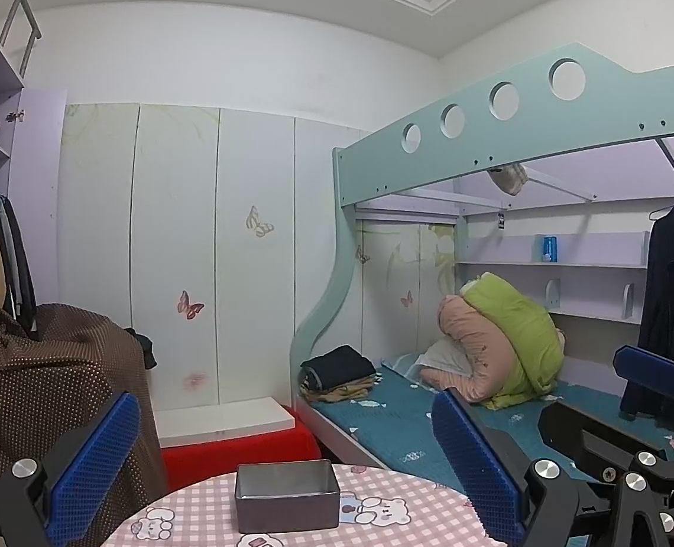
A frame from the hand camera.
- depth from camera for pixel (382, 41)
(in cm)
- 217.1 cm
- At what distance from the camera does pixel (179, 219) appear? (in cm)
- 156.7 cm
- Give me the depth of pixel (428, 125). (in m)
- 1.265 m
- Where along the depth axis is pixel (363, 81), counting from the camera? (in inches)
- 82.2 in
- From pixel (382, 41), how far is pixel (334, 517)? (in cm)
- 263.8 cm
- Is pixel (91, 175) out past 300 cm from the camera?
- no
